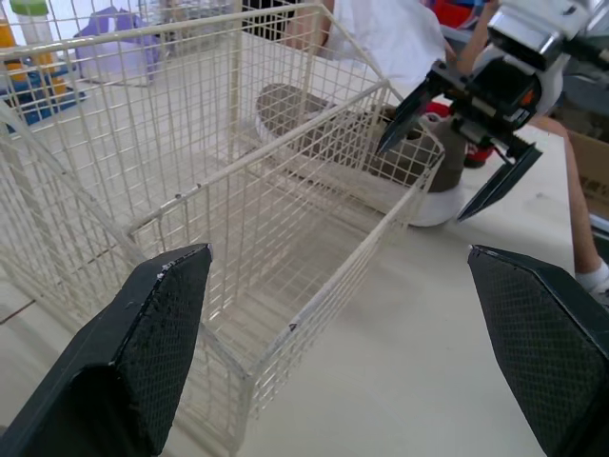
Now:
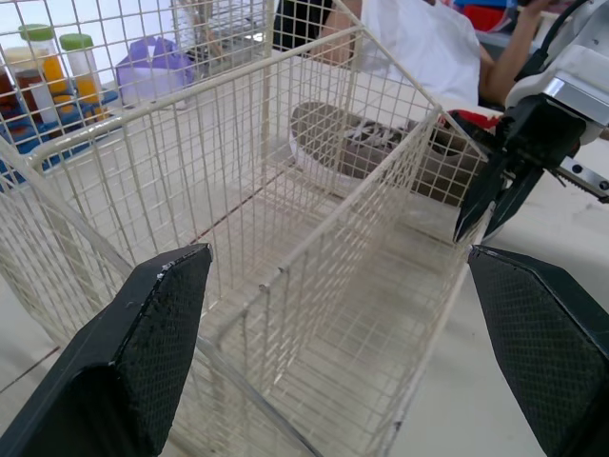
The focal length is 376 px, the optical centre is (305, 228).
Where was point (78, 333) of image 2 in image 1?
on the gripper
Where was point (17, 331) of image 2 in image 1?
out of view
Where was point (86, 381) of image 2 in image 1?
on the gripper
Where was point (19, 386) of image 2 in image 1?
out of view
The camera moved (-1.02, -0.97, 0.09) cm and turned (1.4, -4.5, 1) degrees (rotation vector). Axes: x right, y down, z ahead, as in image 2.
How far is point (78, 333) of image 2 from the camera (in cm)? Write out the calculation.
Same point in image 1: it moves with the camera, so can't triangulate
Depth ~ 6.3 cm
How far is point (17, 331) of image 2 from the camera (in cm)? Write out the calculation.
Same point in image 1: out of view, so can't triangulate
Depth ~ 26.5 cm
